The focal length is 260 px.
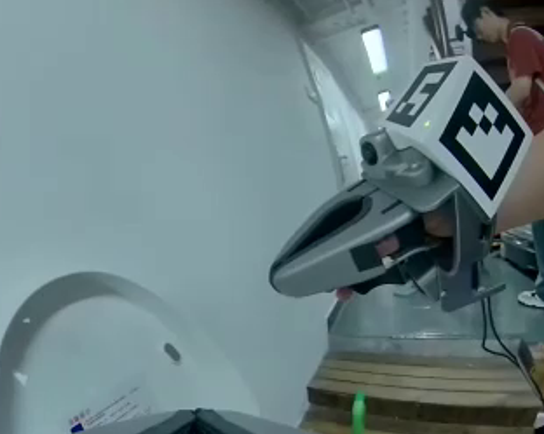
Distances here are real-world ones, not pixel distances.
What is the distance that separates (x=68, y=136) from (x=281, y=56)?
1.626 metres

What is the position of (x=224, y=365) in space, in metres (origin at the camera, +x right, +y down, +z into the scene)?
(-0.076, 0.265, 0.419)

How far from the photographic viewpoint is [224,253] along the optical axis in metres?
0.718

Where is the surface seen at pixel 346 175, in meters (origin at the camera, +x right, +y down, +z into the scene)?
(0.671, -0.384, 2.500)

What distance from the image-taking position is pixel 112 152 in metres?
0.467

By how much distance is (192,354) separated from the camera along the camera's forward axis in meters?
0.409

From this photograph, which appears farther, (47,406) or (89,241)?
(89,241)

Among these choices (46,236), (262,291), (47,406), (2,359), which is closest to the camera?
(2,359)

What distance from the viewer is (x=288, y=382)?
942mm

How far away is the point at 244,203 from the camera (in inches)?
34.38

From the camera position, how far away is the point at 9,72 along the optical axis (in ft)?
0.990

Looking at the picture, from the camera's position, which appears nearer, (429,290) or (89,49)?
(429,290)

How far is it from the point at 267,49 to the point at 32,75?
1389 mm

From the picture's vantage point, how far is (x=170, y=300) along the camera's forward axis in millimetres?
509

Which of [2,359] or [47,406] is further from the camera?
[47,406]

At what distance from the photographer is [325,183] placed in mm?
1850

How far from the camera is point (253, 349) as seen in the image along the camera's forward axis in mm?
761

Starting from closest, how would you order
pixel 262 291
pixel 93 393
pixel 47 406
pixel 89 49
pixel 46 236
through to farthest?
pixel 47 406 → pixel 93 393 → pixel 46 236 → pixel 89 49 → pixel 262 291

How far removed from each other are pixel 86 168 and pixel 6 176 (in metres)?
0.145

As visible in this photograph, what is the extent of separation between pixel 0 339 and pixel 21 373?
0.059 metres

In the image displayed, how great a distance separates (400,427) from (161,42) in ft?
5.282

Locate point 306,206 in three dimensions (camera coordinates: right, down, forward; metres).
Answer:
(0.174, -0.055, 1.405)

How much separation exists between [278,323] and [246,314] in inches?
8.60
